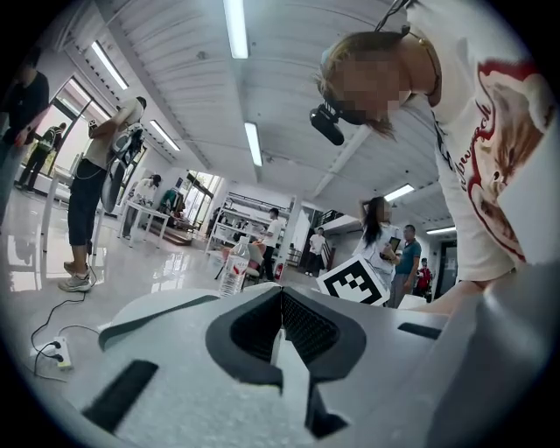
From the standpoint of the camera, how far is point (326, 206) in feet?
14.190

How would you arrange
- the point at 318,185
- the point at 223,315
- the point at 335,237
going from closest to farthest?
the point at 223,315
the point at 318,185
the point at 335,237

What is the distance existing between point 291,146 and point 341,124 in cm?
111.0

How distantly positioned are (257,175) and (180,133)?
2.489 meters

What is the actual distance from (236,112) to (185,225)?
4.791 metres

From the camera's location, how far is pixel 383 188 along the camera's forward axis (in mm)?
2743

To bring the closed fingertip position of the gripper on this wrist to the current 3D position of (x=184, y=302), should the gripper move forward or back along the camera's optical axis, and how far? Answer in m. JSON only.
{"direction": "forward", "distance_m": 0.161}

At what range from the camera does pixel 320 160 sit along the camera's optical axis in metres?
2.684

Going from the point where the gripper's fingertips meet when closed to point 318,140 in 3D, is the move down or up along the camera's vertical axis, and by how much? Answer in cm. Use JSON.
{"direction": "up", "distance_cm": 158.5}

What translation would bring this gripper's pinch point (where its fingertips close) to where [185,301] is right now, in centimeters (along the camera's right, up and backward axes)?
(-26.2, -15.7, -16.7)

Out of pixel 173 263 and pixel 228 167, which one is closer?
pixel 173 263

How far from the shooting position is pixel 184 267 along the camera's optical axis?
2111mm

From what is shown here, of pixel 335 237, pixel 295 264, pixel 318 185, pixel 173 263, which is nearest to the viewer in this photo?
pixel 173 263

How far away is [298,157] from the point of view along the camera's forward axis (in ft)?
9.157

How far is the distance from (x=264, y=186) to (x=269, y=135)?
7.161ft

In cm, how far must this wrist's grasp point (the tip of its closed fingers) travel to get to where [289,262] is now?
498.0

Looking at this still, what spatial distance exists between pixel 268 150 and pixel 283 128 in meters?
0.797

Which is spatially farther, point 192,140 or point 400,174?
point 192,140

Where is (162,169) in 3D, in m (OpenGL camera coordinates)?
(-4.400, 2.002, -3.757)

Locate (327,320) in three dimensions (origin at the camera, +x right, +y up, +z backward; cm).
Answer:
(3.6, -7.5, -8.4)

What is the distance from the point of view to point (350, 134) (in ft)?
5.865

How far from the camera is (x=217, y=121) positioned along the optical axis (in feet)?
7.174

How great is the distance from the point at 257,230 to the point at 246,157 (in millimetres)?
2064

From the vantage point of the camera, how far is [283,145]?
257.4 centimetres

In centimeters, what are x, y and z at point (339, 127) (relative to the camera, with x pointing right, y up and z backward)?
(95.2, 153.0, -173.6)

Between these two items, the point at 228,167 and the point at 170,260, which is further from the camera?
the point at 228,167

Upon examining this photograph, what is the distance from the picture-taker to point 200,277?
1.966 metres
